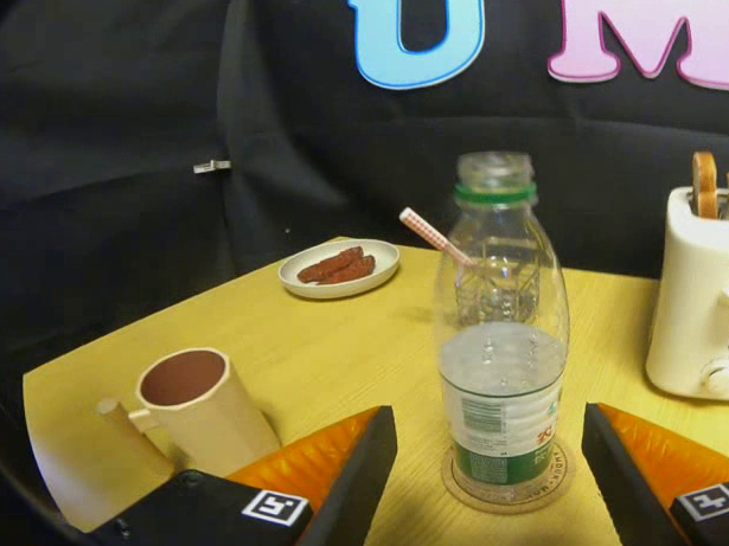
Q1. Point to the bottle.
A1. (x=502, y=335)

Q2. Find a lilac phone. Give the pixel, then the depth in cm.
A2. I can't see the lilac phone here.

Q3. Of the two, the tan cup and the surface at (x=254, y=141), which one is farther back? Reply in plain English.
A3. I'd go with the surface at (x=254, y=141).

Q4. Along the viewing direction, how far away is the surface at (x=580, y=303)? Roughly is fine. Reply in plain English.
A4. It's 40cm away.

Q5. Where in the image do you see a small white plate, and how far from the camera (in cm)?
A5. (x=339, y=269), 66cm

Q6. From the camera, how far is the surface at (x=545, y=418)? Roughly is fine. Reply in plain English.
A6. I'd say 16cm.

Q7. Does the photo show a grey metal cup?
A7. no

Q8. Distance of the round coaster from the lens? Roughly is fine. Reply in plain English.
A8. Around 19cm.

